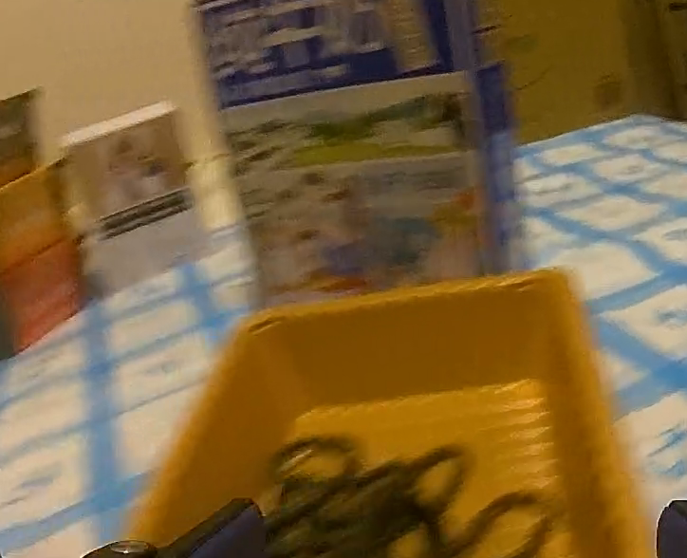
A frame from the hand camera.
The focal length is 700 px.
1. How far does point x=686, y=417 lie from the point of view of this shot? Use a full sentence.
The camera sees point x=686, y=417 at a depth of 0.361 metres.
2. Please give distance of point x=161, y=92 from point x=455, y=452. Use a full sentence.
Going straight from point x=161, y=92 to point x=455, y=452 covers 1.140 metres.
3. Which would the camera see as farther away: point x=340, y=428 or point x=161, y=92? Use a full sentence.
Between point x=340, y=428 and point x=161, y=92, the one lying at greater depth is point x=161, y=92.
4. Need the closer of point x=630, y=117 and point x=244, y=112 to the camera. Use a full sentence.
Comparing how far point x=630, y=117 and point x=244, y=112 are from the camera, the nearer is point x=244, y=112.
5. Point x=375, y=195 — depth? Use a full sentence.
In camera coordinates, point x=375, y=195 has a depth of 0.542 metres.
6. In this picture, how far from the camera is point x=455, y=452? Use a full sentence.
The depth of point x=455, y=452 is 0.374 metres.
